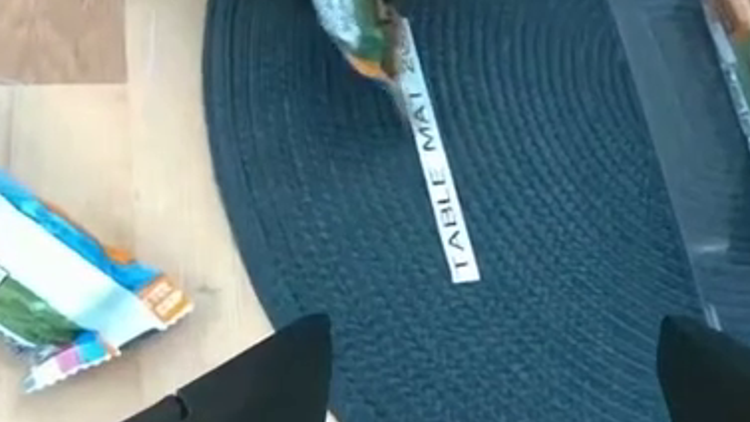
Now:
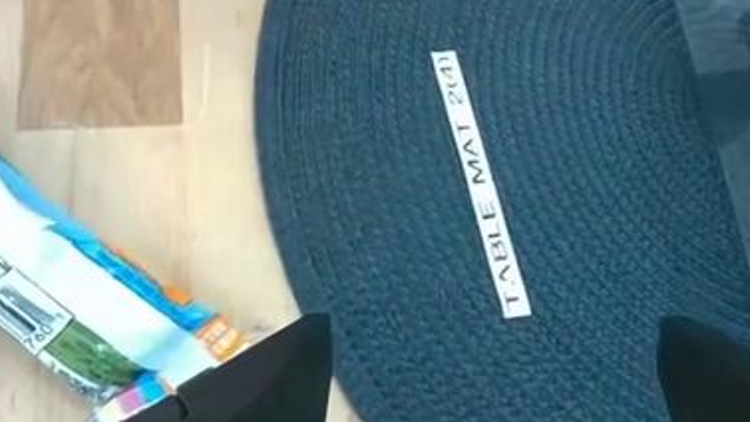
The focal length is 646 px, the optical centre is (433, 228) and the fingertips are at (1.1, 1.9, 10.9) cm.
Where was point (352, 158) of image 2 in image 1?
[300, 123]
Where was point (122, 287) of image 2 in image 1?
[61, 245]
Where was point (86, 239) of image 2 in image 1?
[23, 196]
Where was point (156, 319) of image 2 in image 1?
[96, 278]
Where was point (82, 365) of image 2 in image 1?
[18, 324]
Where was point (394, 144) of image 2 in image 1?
[343, 110]
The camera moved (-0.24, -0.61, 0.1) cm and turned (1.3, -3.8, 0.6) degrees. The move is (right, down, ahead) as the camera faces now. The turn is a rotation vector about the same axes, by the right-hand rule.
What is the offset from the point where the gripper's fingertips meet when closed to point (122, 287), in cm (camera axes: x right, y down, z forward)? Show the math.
Same point in image 1: (61, 245)
Lens distortion: small
Corrected for the turn = (61, 245) rotated by (-1.3, 3.8, -0.6) degrees = (116, 262)
Parallax in y = 262 - 287 = -25 px
Pixels from centre = 262 - 228 = 34 px
Depth = (focal length * move down - pixels from centre * move ahead) / parallax = (646 * (-0.61) - 34 * 0.1) / (-25) = (-394.06 - 3.4) / (-25) = -397.46 / (-25) = 15.9 cm
Right of the camera = (x - centre x) * depth / focal length = (122 - 433) * 15.9 / 646 = -7.7 cm
Down from the camera = (y - centre y) * depth / focal length = (287 - 228) * 15.9 / 646 = 1.5 cm
From the fingertips = (right, down, depth) - fingertips = (-7.7, 1.5, 15.9) - (1.1, 1.9, 10.9) = (-8.8, -0.4, 5.0) cm
Between the fingers? no
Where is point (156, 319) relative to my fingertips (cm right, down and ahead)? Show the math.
Same point in image 1: (96, 278)
Lens distortion: small
Corrected for the turn = (96, 278) rotated by (-1.3, 3.8, -0.6) degrees = (149, 294)
Parallax in y = 294 - 319 = -25 px
Pixels from centre = 294 - 228 = 66 px
Depth = (focal length * move down - pixels from centre * move ahead) / parallax = (646 * (-0.61) - 66 * 0.1) / (-25) = (-394.06 - 6.6) / (-25) = -400.66 / (-25) = 16.0 cm
Right of the camera = (x - centre x) * depth / focal length = (156 - 433) * 16.0 / 646 = -6.9 cm
Down from the camera = (y - centre y) * depth / focal length = (319 - 228) * 16.0 / 646 = 2.3 cm
From the fingertips = (right, down, depth) - fingertips = (-6.9, 2.3, 16.0) - (1.1, 1.9, 10.9) = (-8.0, 0.4, 5.1) cm
Between the fingers? no
